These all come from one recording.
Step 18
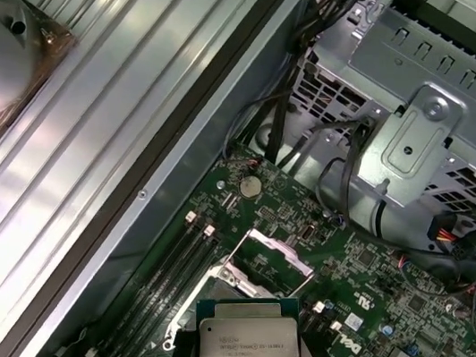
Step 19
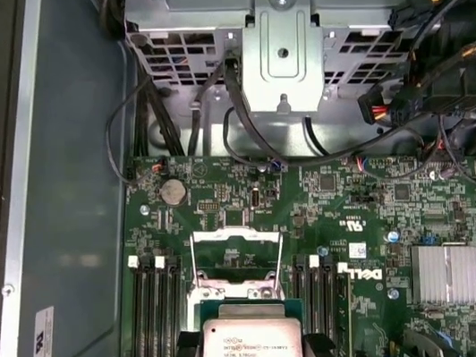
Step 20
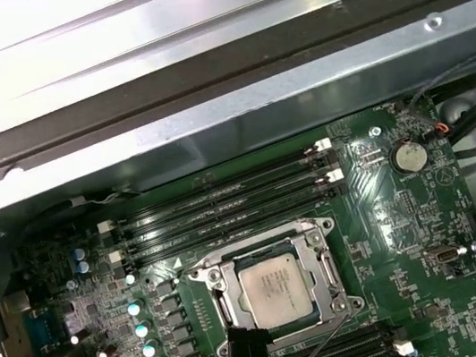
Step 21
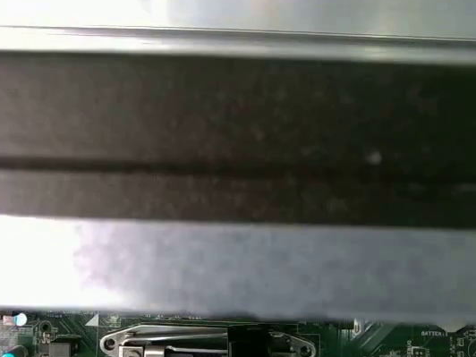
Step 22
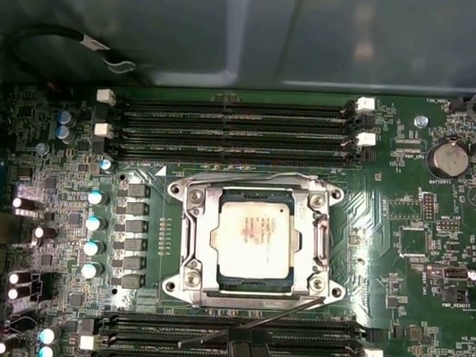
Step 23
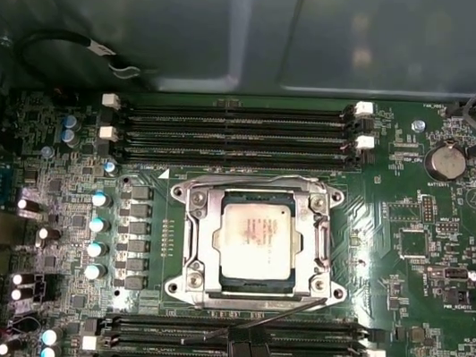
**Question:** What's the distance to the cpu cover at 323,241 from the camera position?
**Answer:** ~20.2 cm

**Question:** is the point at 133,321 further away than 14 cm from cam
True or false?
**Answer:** true

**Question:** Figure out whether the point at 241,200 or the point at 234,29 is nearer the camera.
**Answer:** the point at 234,29

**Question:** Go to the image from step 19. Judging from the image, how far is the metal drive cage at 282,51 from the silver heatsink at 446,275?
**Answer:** ~20.2 cm

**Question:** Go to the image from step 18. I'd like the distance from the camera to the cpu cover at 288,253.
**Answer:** ~32.1 cm

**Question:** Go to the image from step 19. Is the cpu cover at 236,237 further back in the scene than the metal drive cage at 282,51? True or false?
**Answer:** true

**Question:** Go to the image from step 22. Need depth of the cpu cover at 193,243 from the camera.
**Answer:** ~19.8 cm

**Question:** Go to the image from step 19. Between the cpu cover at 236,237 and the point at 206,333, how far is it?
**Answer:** ~13.4 cm

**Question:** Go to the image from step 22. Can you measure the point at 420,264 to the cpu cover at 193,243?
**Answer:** ~13.1 cm

